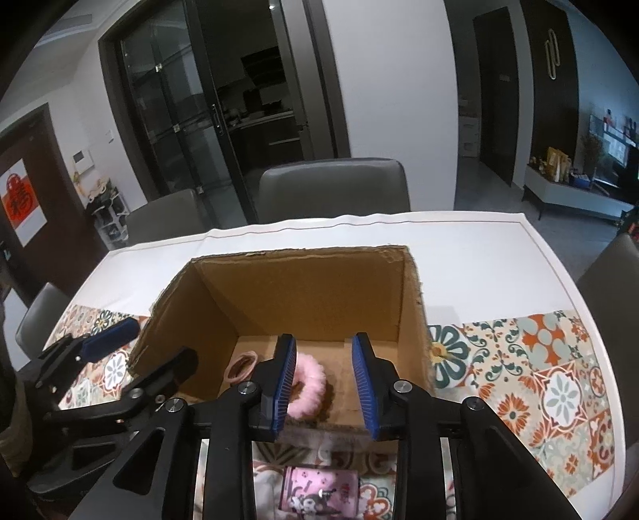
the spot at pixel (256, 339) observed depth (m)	0.32
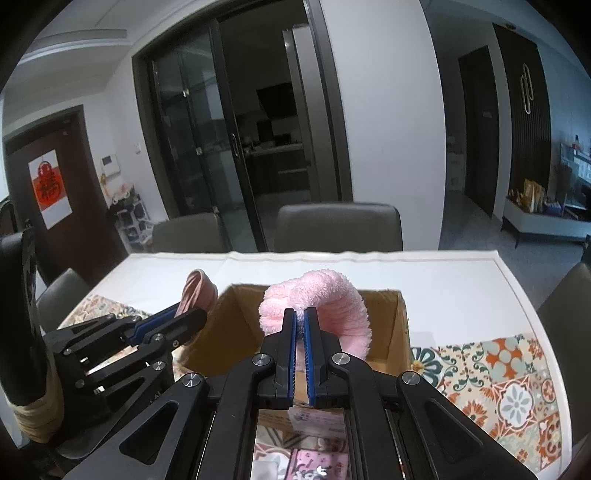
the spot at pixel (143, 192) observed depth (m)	1.67
